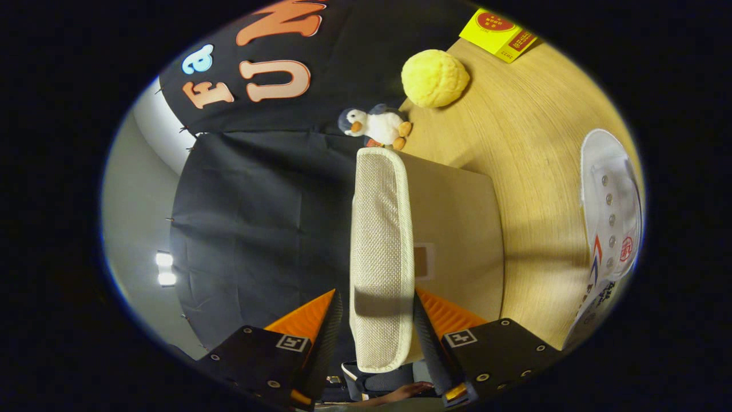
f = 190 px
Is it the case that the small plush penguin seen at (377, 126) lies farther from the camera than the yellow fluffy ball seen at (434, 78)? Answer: yep
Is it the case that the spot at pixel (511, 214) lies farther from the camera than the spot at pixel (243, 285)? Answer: nope
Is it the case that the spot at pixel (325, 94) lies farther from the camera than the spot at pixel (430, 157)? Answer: yep
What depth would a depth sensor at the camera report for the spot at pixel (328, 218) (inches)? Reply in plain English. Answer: 38.0 inches, roughly.
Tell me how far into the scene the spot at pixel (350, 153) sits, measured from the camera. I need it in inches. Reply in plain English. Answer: Maybe 37.3 inches.
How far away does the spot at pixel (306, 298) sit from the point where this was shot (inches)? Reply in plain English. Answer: Approximately 34.6 inches.
